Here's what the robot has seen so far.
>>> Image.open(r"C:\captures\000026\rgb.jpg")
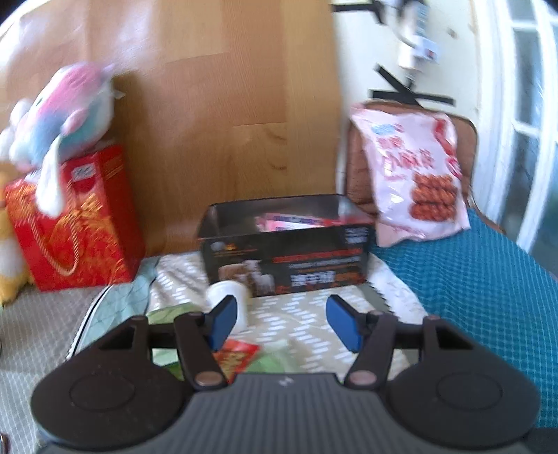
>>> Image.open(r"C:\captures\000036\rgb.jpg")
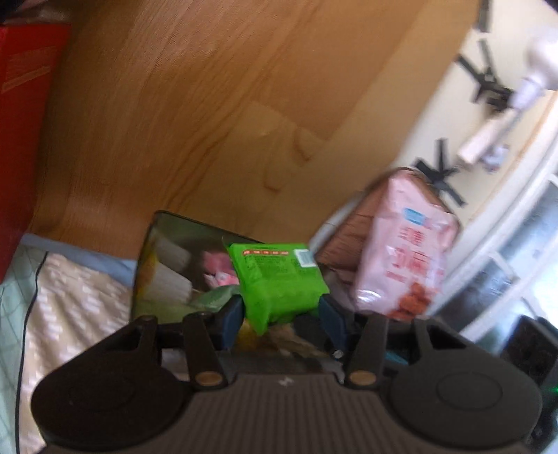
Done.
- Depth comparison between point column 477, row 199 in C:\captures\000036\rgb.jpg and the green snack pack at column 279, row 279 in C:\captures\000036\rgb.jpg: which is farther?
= point column 477, row 199 in C:\captures\000036\rgb.jpg
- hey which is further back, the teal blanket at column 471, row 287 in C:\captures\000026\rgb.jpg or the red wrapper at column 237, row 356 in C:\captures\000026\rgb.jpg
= teal blanket
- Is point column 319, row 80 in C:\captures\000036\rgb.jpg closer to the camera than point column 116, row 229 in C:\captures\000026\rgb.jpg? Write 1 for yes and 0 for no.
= 1
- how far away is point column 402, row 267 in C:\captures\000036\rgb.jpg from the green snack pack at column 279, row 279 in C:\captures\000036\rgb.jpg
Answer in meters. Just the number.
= 0.218
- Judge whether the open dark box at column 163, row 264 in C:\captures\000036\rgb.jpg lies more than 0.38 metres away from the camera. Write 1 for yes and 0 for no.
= 0
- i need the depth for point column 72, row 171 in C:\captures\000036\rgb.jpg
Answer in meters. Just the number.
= 0.179
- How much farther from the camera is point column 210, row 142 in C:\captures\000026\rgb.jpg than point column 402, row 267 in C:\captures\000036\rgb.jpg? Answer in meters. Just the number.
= 0.059
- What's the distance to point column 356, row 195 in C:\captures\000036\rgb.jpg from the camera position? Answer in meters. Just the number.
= 0.321
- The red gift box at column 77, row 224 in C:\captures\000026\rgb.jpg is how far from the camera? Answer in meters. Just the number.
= 0.271
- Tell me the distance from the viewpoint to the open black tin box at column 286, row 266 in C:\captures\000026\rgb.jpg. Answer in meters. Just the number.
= 0.290
